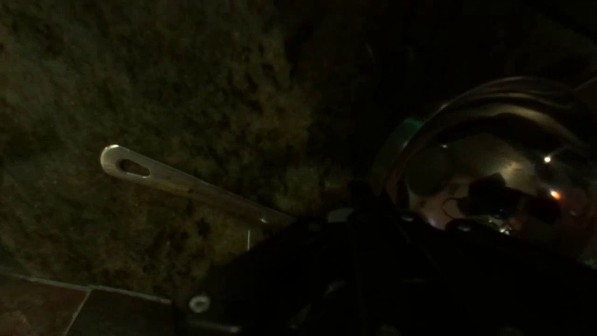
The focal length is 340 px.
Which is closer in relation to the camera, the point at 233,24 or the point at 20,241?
the point at 233,24

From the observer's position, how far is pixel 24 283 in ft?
0.818

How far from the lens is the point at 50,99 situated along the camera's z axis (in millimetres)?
203

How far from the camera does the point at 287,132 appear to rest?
228 mm

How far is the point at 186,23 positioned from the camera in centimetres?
19.3

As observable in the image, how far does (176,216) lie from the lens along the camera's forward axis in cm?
24.5

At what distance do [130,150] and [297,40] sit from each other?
0.126 meters

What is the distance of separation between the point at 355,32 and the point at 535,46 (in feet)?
0.393

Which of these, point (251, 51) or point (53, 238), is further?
point (53, 238)

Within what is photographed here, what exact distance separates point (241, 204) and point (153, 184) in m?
0.061

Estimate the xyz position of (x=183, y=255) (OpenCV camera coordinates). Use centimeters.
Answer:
(-8.9, 6.5, 26.0)

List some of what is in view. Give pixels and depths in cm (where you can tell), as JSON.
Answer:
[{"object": "silver bowl", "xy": [494, 154]}, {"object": "slotted metal handle", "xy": [186, 186], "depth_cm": 23.4}]

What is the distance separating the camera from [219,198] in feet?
0.789

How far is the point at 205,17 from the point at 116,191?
129 mm

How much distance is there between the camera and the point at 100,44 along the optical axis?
0.193m

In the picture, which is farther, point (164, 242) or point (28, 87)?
point (164, 242)

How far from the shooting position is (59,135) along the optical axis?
0.212 m

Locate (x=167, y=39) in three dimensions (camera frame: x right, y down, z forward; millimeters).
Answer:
(-76, -74, 196)
